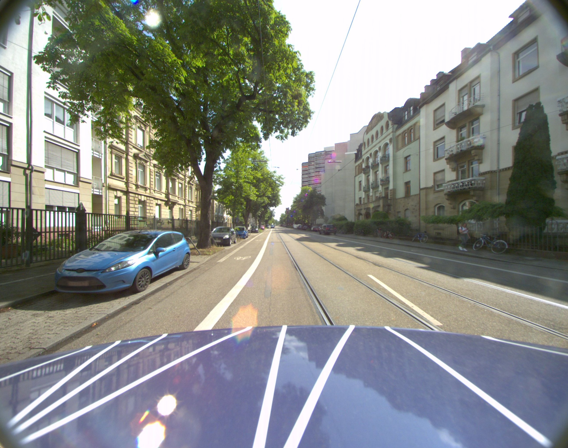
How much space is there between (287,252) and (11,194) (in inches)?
596

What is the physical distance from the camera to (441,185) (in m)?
22.1

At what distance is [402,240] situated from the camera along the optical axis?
1841 cm

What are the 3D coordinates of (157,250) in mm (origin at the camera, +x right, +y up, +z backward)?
(-4091, -778, -6375)

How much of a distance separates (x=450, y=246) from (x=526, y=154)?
240 inches

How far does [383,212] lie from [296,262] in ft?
68.8

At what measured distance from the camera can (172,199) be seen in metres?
26.8

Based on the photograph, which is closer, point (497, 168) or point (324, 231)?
point (497, 168)

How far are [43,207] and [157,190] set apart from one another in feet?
42.1

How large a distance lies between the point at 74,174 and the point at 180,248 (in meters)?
14.0

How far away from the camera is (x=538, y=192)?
31.0ft

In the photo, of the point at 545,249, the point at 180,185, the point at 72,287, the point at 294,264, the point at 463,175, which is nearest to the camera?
the point at 72,287

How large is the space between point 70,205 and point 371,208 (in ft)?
114

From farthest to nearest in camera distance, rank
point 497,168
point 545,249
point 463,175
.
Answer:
point 463,175 → point 497,168 → point 545,249

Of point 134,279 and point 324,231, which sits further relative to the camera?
point 324,231

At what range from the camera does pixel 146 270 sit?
5.06 m

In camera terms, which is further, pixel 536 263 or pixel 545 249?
pixel 545 249

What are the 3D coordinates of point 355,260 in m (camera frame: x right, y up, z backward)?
(3.22, -1.57, -9.07)

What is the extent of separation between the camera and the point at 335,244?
16682mm

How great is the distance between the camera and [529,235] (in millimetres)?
9887

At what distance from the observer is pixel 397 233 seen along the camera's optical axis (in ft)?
78.5

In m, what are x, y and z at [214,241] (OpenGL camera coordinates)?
(-5.09, -1.09, -14.47)

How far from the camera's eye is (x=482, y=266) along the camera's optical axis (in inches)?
319
